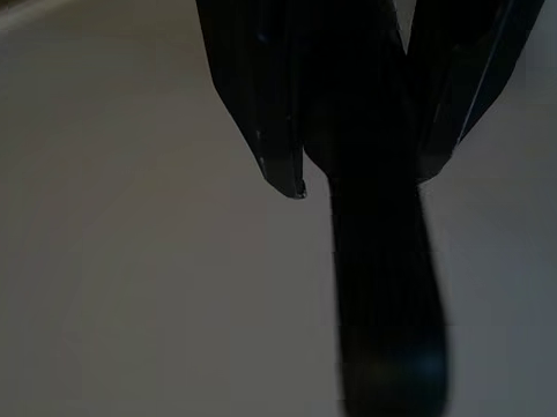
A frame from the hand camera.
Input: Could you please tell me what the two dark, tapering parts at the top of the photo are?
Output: Gripper fingers
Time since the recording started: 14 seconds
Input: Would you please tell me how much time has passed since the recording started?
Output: 14 seconds
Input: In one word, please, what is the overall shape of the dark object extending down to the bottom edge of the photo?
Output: Elongated
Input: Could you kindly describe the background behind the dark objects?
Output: A plain grey surface
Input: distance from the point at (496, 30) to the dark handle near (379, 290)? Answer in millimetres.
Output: 38
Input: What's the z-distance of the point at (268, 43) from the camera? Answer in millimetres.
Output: 67
